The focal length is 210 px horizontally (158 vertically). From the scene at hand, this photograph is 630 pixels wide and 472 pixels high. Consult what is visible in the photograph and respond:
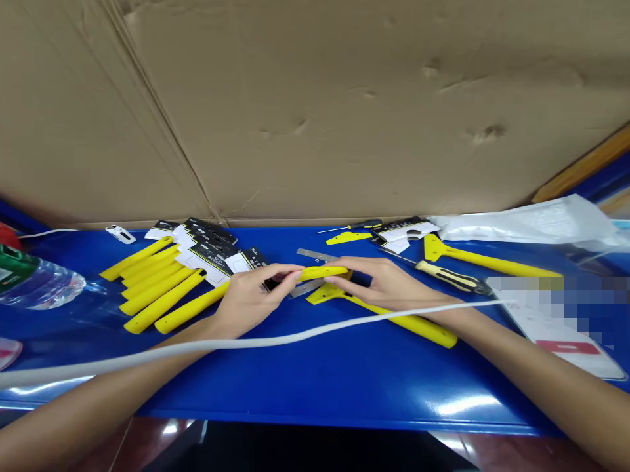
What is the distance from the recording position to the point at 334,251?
43.2cm

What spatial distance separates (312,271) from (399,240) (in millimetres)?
227

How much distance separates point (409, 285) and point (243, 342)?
247 mm

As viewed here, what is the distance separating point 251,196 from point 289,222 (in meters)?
0.128

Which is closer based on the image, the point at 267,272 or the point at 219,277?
the point at 267,272

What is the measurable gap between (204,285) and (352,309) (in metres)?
0.249

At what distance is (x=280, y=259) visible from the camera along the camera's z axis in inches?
15.74

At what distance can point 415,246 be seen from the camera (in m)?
0.449

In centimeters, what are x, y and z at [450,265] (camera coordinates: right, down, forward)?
(23.5, 6.9, 41.6)

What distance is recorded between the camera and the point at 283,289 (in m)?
0.276

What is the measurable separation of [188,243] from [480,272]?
20.43 inches

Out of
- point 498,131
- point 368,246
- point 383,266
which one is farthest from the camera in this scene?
point 368,246

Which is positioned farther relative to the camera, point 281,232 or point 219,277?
point 281,232

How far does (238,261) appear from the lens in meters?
0.358

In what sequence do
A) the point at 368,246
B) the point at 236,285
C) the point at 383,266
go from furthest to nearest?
the point at 368,246
the point at 383,266
the point at 236,285

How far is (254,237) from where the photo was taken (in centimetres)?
44.6

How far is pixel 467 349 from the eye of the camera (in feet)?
0.993

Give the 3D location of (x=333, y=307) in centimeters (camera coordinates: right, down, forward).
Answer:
(2.6, 14.9, 33.4)

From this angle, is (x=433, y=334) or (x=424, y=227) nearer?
(x=433, y=334)

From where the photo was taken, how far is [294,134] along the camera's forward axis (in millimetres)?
287

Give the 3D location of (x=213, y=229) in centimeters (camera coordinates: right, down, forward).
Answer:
(-22.8, -1.9, 42.9)

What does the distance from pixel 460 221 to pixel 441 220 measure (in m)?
0.031

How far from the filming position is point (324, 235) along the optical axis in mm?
470
